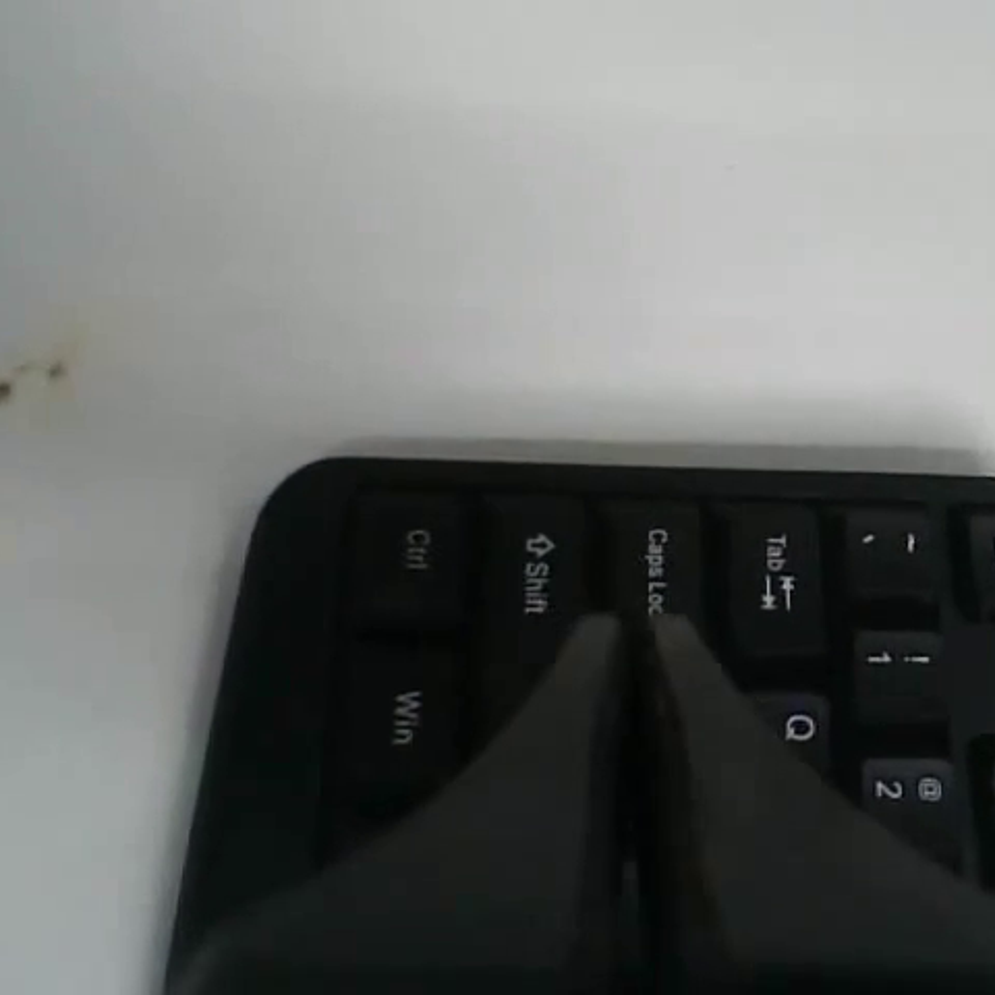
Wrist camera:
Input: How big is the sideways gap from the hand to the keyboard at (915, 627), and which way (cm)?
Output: Right: 4.5 cm.
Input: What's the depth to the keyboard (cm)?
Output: 16.2 cm.
